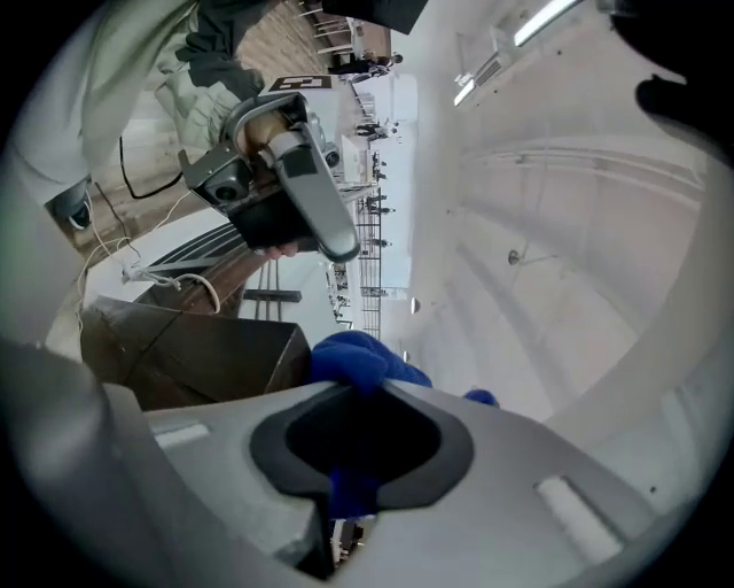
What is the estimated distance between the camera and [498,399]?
94.50 inches
